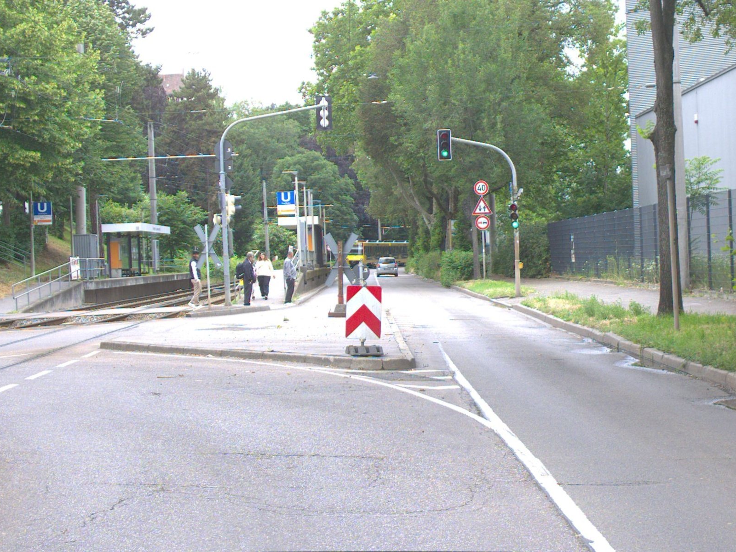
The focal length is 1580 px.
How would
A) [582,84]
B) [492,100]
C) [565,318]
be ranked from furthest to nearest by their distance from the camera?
[582,84] > [492,100] > [565,318]

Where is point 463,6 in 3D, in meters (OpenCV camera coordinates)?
(4.13, -11.56, 67.89)

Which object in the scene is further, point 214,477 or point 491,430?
point 491,430

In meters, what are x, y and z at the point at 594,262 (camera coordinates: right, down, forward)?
(9.38, -0.57, 65.44)

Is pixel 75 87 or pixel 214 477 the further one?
pixel 75 87

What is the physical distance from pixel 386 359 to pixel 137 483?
10.9 meters

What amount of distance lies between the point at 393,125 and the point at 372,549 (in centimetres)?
6938

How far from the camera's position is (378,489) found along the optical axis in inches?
404

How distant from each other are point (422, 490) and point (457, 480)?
1.39 feet

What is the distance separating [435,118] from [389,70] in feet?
33.4

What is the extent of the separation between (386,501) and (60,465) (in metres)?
2.86

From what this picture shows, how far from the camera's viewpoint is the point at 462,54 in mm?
68037

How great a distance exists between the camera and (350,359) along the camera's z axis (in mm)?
21911

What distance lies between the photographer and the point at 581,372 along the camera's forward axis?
21.3m

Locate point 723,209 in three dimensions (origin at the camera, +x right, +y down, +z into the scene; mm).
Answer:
(9131, -1685, 40465)

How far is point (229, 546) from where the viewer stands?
8255 millimetres

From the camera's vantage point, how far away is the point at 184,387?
724 inches

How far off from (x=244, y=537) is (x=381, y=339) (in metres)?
13.7

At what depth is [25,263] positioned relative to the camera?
69.2m

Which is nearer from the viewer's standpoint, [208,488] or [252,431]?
[208,488]

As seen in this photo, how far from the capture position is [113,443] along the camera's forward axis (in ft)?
42.0

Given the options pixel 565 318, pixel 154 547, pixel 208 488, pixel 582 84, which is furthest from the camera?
pixel 582 84

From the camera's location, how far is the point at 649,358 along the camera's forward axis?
2471cm
